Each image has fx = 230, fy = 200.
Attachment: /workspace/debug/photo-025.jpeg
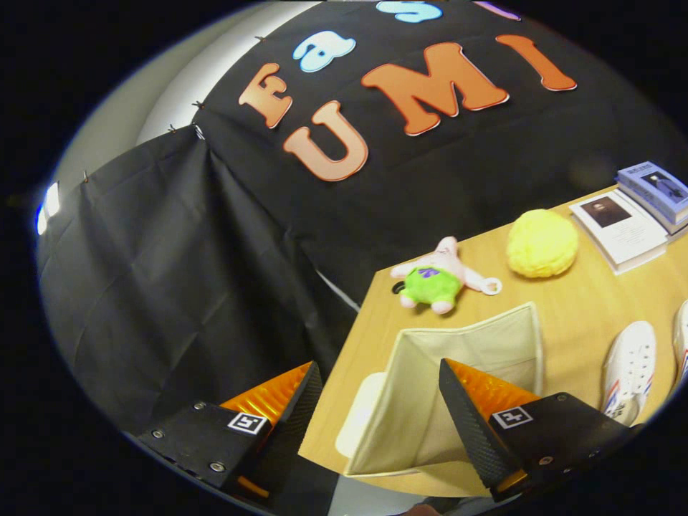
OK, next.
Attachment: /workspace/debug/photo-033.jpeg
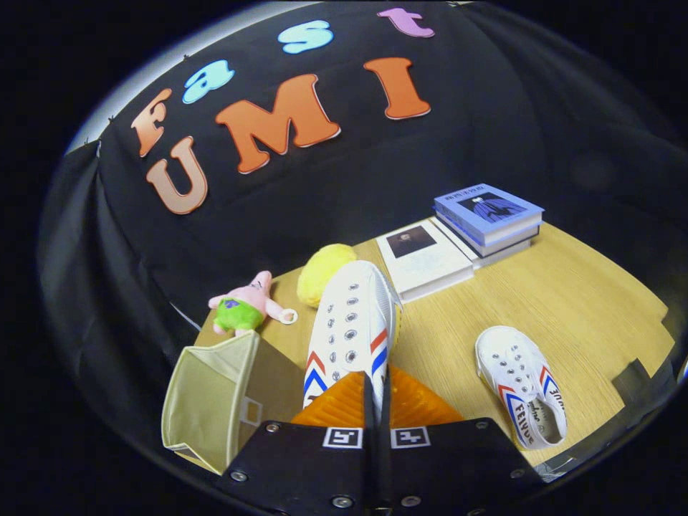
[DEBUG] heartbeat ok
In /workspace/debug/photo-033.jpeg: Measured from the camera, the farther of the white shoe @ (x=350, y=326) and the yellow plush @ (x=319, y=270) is the yellow plush.
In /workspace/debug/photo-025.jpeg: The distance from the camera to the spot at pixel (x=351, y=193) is 82.1 centimetres.
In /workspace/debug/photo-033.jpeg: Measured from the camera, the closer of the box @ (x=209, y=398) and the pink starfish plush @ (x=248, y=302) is the box.
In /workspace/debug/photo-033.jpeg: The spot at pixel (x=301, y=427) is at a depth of 6.6 centimetres.
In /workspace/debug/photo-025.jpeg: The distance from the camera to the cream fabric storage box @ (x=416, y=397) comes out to 24.6 centimetres.
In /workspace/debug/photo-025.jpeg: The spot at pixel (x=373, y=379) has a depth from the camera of 43.5 centimetres.
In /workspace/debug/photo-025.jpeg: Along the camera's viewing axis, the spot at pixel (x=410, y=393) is 23.8 centimetres out.
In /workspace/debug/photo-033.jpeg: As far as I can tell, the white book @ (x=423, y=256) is 48.9 centimetres from the camera.
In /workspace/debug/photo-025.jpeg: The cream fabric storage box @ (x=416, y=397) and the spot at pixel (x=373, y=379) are 21.0 centimetres apart.
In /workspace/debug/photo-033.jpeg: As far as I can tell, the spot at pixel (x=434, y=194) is 75.3 centimetres from the camera.
